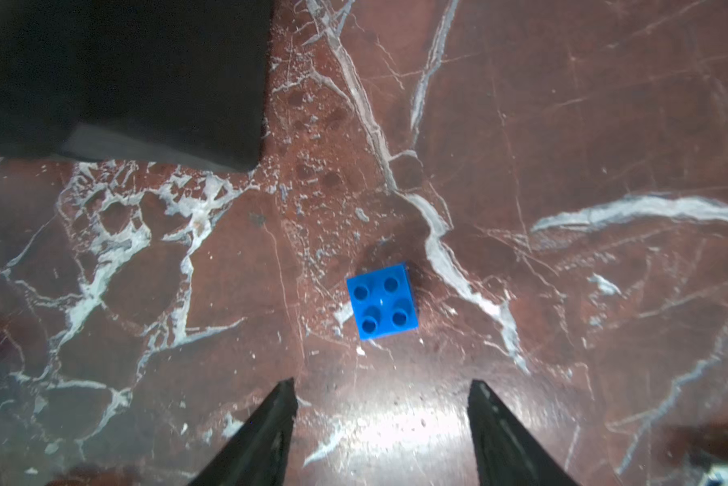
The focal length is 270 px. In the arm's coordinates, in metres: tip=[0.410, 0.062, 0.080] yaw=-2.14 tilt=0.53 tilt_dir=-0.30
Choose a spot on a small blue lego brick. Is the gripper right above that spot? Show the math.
Small blue lego brick: pixel (379, 290)
Spot straight below the gripper: (398, 336)
Offset right in the picture ≈ -0.008 m
Offset up in the picture ≈ 0.028 m
Picture right, in the arm's axes = (cos(yaw), sin(yaw)) = (cos(-2.14), sin(-2.14)) = (-0.539, -0.842)
Picture up, in the arm's axes = (-sin(yaw), cos(yaw)) = (0.842, -0.539)
Move = offset right * picture right + offset up * picture up = -0.008 * (-0.539, -0.842) + 0.028 * (0.842, -0.539) = (0.028, -0.008) m
New position = tip + move = (0.410, 0.062) + (0.028, -0.008) = (0.438, 0.054) m
Length of the move = sqrt(0.028^2 + (-0.008)^2) = 0.029 m
Lined up (within 0.02 m)? 0.029 >= 0.02, so no
